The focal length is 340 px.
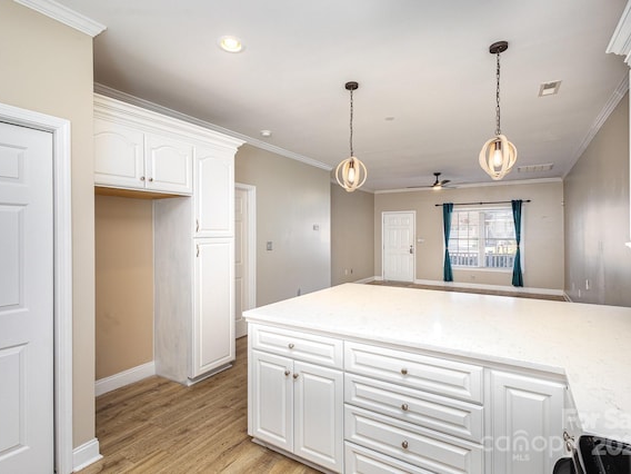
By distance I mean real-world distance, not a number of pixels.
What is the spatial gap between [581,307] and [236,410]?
258 centimetres

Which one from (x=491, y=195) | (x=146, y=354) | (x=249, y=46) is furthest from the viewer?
(x=491, y=195)

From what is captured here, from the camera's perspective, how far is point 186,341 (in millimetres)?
3137

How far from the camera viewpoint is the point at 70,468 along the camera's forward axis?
77.9 inches

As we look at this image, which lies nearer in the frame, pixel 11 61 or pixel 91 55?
pixel 11 61

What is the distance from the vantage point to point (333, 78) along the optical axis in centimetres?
275

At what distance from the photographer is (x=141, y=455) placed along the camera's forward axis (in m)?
2.16

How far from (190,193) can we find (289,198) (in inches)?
90.2

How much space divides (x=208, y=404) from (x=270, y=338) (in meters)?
1.26

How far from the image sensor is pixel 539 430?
4.29 feet

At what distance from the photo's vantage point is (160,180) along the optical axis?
276cm

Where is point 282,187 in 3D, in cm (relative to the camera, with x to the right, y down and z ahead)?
(-49, -74, 506)

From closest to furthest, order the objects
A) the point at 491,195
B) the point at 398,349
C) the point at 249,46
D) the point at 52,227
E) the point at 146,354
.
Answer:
1. the point at 398,349
2. the point at 52,227
3. the point at 249,46
4. the point at 146,354
5. the point at 491,195

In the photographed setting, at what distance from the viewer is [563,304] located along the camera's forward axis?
218cm

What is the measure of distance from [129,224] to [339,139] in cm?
272

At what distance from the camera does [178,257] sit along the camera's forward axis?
317 centimetres

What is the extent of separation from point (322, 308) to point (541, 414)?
1242 mm

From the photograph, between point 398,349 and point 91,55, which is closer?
point 398,349

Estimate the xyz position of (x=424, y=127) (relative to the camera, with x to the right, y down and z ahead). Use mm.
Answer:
(1318, -1314, 4009)

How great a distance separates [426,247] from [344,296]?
693cm

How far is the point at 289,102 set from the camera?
326 centimetres

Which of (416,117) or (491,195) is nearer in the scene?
(416,117)

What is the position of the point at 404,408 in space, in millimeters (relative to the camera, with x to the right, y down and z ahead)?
(434, 830, 1616)
